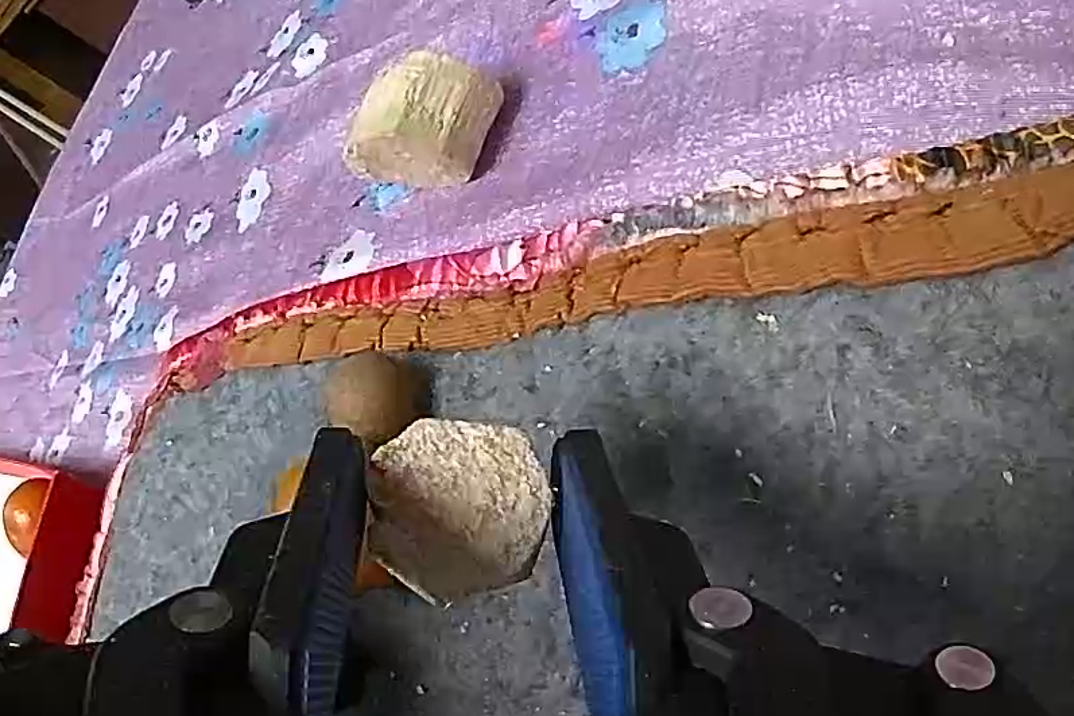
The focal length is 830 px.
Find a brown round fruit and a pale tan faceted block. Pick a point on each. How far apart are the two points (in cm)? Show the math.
Brown round fruit: at (371, 391), depth ≈ 18.9 cm
Pale tan faceted block: at (462, 504), depth ≈ 10.9 cm
Difference across the image ≈ 2.0 cm
Depth difference = 18.9 - 10.9 = 8.0 cm
Straight-line distance = sqrt(difference across the image^2 + depth difference^2) = sqrt(2.0^2 + 8.0^2) = 8.2 cm
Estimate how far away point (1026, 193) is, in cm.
11.5
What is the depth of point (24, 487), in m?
0.286
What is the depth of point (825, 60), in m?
0.167
